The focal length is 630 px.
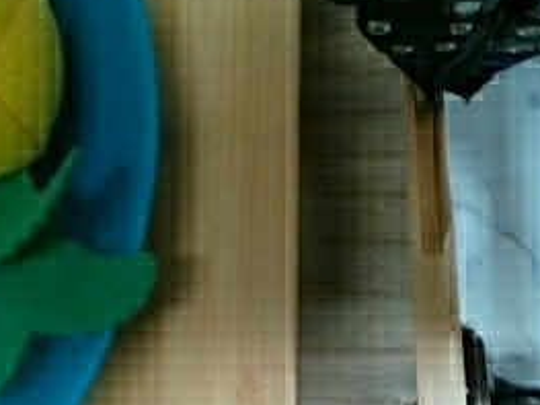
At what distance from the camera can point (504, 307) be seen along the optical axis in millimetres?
261

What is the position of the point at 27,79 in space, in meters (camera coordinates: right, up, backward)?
(-0.054, 0.028, -0.149)

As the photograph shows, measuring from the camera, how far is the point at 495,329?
259 mm

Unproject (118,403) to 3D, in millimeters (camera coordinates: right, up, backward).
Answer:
(-37, -49, -159)

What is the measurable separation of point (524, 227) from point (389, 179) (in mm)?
62

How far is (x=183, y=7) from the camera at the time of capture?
0.177 m

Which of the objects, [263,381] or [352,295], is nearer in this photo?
[263,381]

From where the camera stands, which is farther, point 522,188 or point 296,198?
point 522,188

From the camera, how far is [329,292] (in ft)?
0.863

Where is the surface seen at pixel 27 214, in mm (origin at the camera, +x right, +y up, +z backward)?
(-51, -3, -138)

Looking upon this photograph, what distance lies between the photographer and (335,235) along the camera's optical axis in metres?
0.266

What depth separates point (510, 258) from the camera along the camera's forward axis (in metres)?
0.264

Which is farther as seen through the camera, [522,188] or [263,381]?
[522,188]

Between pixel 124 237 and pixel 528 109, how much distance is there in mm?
201

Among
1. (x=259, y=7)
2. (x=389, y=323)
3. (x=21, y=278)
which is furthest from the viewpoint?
(x=389, y=323)

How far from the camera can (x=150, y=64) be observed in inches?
6.14

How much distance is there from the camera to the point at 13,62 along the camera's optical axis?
0.475ft

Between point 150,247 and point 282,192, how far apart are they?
0.120 feet

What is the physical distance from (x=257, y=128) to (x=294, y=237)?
0.030 meters

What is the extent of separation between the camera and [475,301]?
264mm

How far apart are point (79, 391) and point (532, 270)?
19.4 cm

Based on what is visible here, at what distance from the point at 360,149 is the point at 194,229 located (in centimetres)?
12.4

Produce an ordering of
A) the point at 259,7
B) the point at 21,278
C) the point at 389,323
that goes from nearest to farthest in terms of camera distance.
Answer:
the point at 21,278 → the point at 259,7 → the point at 389,323
